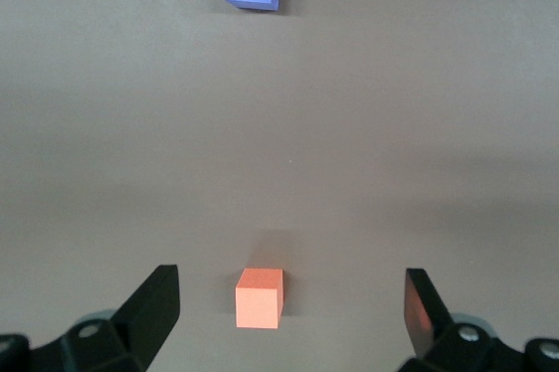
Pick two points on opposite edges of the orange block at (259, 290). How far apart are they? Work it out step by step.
True span ≈ 8.5 cm
Endpoints: (259, 268), (259, 328)
Span in the image = 328 - 268 = 60 px
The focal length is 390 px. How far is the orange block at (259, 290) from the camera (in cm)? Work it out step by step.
Distance = focal length * true span / span in the image = 390 * 8.5 / 60 = 55.2 cm
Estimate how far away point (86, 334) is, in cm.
10.3
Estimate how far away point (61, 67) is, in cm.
55.5
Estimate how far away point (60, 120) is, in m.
0.57
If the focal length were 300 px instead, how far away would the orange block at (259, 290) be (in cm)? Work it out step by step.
Distance = focal length * true span / span in the image = 300 * 8.5 / 60 = 42.5 cm
